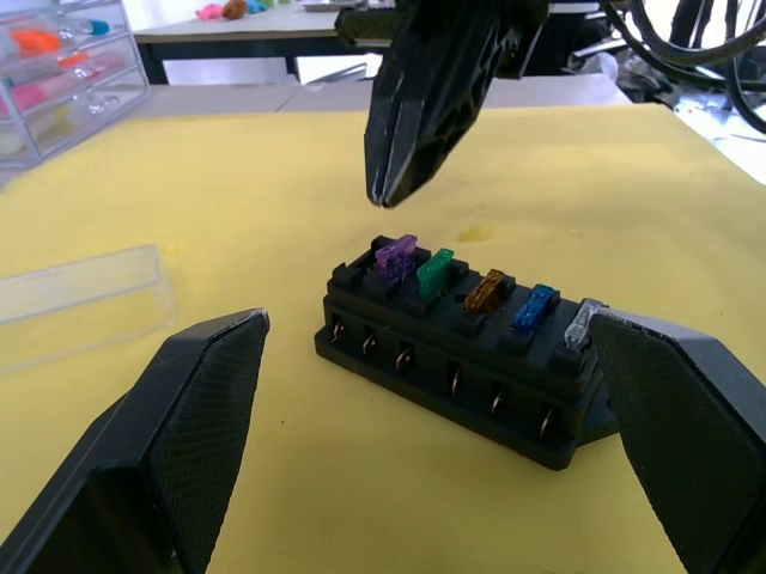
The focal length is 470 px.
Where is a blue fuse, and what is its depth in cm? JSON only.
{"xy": [530, 316], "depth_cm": 14.4}
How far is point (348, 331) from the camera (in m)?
0.179
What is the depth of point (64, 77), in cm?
47.2
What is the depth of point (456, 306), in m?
0.160
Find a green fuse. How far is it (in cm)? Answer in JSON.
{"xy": [435, 274], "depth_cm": 16.2}
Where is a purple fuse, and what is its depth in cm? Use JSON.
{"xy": [395, 257], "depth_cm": 17.0}
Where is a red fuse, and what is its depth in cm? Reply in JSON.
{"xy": [485, 298], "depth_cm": 15.4}
